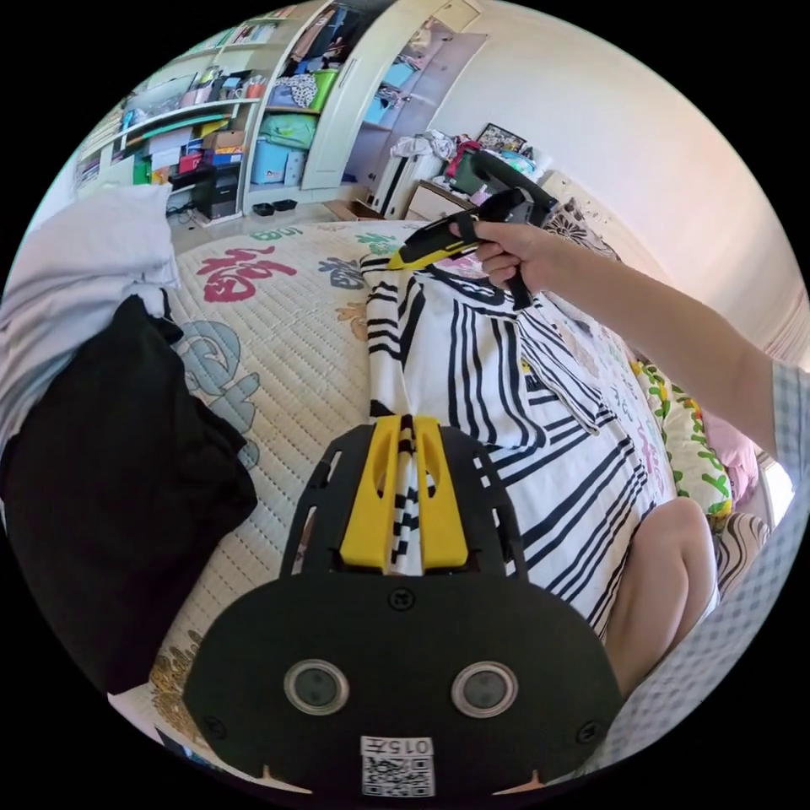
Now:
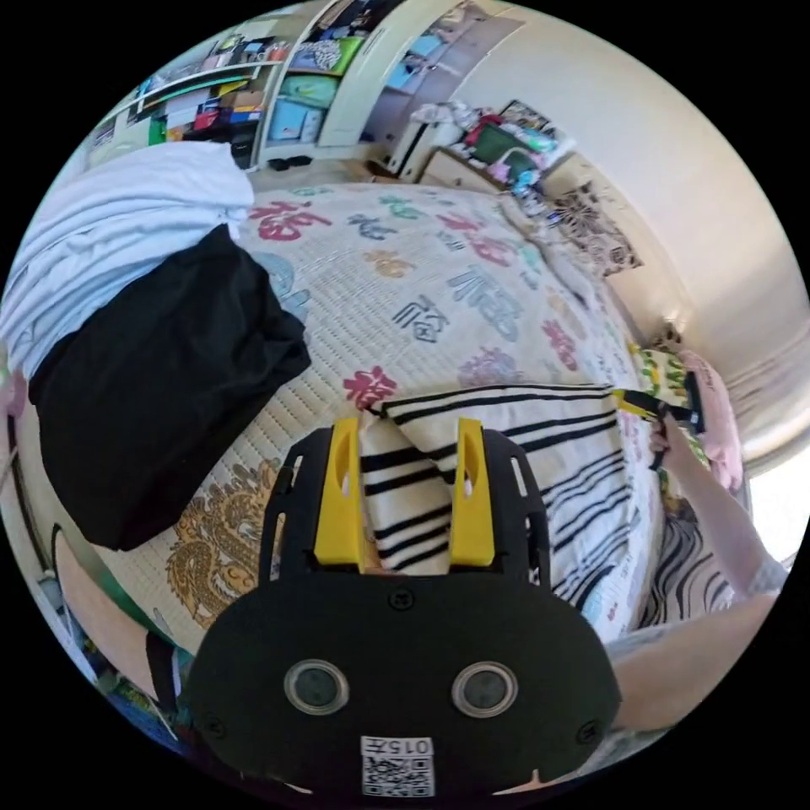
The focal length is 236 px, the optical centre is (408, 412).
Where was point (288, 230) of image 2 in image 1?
[241, 286]
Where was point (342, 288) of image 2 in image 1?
[303, 367]
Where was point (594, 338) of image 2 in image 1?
[605, 369]
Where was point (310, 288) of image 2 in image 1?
[261, 371]
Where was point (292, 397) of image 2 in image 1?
[242, 546]
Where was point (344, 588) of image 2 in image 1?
on the gripper
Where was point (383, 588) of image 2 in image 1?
on the gripper
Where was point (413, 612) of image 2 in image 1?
on the gripper
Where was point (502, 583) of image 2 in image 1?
on the gripper
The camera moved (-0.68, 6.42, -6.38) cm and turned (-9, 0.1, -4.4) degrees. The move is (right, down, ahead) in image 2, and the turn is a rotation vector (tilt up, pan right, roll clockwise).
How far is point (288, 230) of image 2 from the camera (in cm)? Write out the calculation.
Same point in image 1: (241, 286)
Lens distortion: too large to triangulate
Depth by eye ≈ 22.5 cm
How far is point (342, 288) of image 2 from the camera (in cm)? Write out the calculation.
Same point in image 1: (303, 367)
Lens distortion: too large to triangulate
Depth by eye ≈ 22.7 cm
